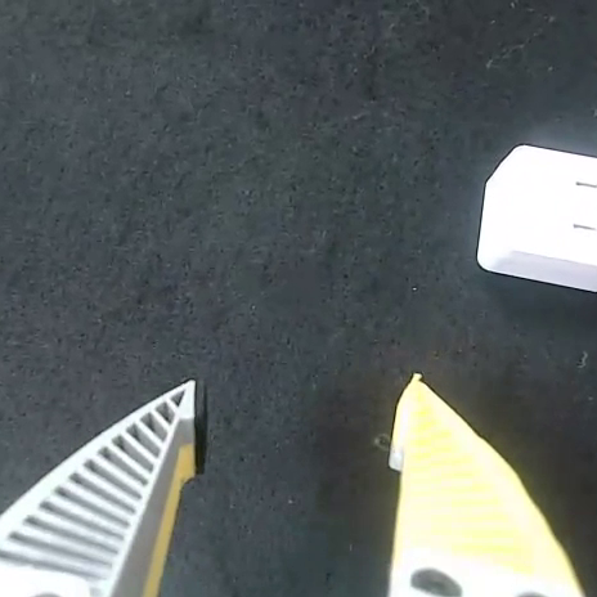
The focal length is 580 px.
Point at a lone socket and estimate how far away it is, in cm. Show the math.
Position in the image: (568, 219)
Endpoints: (562, 286), (586, 156)
Apparent span = sqrt((586 - 562)^2 + (286 - 156)^2) = 132 px
Real span ≈ 3.4 cm
Depth = focal length * real span / apparent span = 580 * 3.4 / 132 = 14.9 cm
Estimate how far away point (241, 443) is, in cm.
16.4
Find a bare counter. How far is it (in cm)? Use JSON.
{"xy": [93, 193], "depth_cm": 19.2}
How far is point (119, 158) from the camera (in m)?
0.194
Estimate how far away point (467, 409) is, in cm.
15.7
